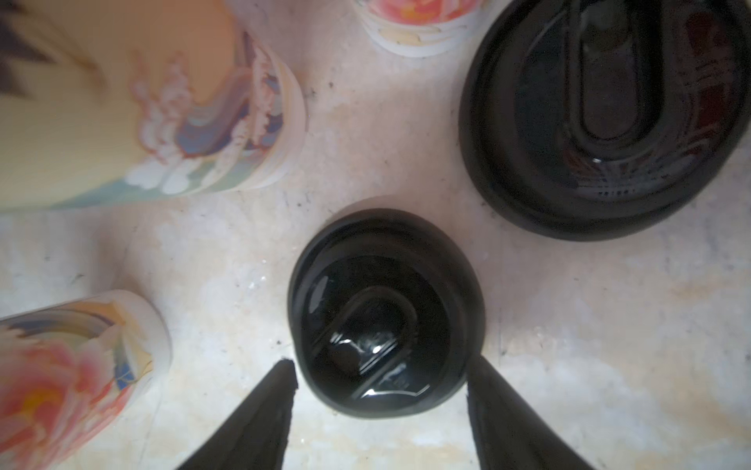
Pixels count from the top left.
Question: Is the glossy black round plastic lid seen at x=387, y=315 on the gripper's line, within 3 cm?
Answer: Yes

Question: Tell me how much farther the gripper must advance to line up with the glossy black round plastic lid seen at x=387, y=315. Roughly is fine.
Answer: 2 cm ahead.

